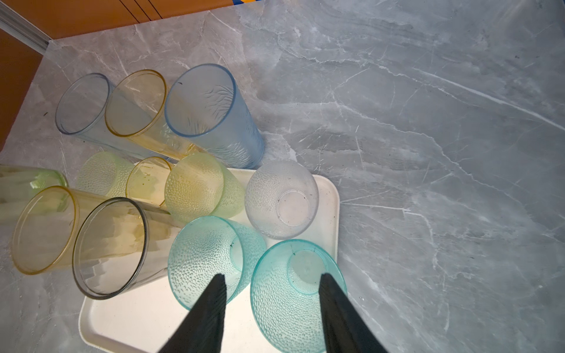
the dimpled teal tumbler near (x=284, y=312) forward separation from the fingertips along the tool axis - 37 mm
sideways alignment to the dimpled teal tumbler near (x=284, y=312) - right 9 mm
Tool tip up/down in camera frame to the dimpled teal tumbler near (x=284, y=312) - down
